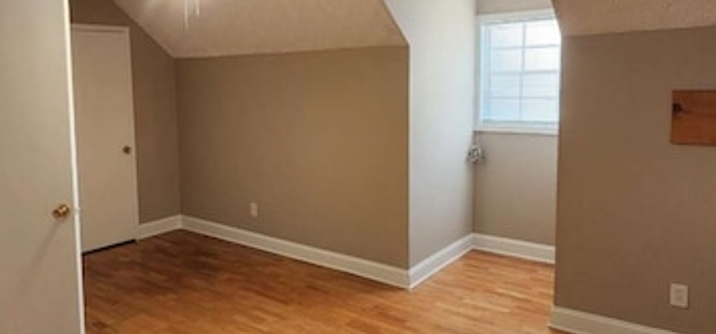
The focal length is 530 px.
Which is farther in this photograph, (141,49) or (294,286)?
(141,49)

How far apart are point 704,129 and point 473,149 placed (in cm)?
190

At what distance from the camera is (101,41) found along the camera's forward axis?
429 centimetres

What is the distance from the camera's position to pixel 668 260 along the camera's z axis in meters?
2.97

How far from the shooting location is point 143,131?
4768mm

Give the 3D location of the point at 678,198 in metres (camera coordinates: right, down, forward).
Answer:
(1.59, 0.14, 2.90)

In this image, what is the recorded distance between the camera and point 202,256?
4.39 m

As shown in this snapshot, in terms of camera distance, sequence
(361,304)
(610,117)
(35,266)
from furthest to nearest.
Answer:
(361,304), (610,117), (35,266)

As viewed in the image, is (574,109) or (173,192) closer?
(574,109)

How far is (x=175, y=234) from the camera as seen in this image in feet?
16.3

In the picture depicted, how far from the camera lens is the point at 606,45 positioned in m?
2.93

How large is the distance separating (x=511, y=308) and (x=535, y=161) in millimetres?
1302

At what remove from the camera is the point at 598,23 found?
2.86 metres

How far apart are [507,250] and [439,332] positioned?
1.58 metres

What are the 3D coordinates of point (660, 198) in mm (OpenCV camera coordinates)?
(1525, 144, 2940)

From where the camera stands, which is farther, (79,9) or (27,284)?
(79,9)

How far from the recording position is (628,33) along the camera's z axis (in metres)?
2.87

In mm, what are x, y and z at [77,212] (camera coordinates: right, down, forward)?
(-1364, 218, 2482)

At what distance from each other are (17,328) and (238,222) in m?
2.31

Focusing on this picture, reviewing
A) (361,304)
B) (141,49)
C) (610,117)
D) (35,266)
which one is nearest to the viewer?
(35,266)

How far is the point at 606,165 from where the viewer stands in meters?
3.05

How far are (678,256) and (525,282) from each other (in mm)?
1195

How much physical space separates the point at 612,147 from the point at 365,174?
1.60 m
